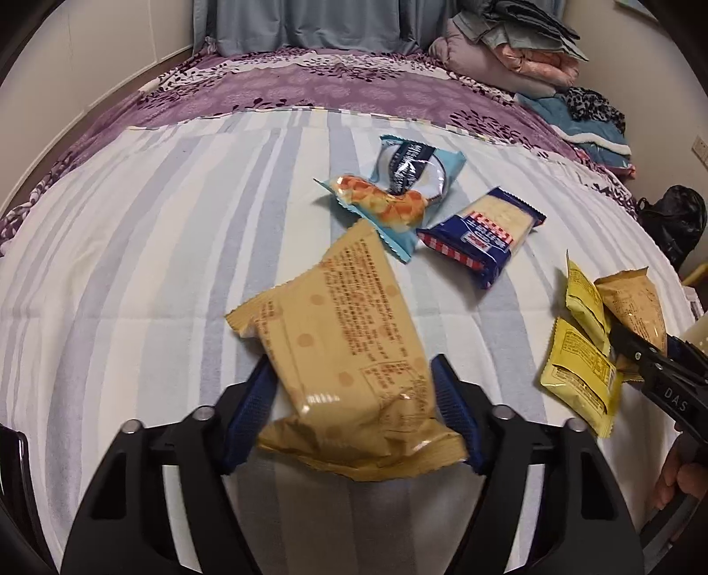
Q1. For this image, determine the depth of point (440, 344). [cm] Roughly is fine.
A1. 13 cm

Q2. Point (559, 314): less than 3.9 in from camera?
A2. no

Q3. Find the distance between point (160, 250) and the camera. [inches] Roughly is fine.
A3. 6 in

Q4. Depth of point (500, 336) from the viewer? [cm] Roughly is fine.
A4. 14 cm

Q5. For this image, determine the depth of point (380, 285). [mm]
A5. 111 mm

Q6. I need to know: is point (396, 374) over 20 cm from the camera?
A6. no

